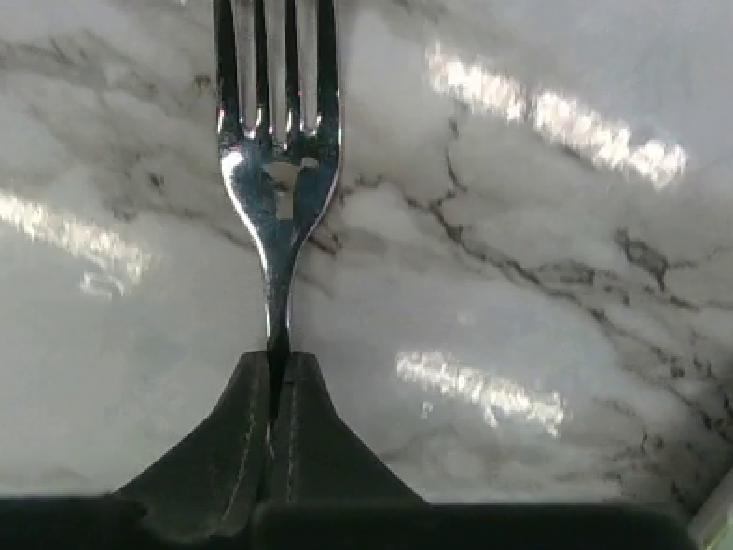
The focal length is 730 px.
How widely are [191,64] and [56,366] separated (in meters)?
0.071

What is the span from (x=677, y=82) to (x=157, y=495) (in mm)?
113

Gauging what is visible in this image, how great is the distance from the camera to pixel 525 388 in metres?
0.157

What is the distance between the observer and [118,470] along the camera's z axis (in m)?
0.163

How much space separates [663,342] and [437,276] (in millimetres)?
49

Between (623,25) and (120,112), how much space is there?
0.092m

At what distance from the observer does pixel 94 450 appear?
161 millimetres

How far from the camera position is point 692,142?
139 mm

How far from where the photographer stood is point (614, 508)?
0.114ft

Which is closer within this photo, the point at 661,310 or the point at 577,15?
the point at 577,15

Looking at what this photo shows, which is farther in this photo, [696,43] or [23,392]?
[23,392]

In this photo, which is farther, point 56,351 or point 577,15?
point 56,351

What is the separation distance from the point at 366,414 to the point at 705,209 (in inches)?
3.10

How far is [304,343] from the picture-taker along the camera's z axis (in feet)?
0.499

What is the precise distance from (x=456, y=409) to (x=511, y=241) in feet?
0.128

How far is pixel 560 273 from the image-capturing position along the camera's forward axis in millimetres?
148

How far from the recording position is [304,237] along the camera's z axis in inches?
5.56

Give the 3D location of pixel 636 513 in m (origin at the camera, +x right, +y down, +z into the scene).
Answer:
(0.012, 0.011, 0.034)

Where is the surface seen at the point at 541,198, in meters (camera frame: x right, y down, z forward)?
(0.033, -0.015, 0.142)

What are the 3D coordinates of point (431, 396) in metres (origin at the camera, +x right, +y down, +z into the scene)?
(0.014, 0.026, 0.157)

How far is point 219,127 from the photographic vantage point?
0.438 feet
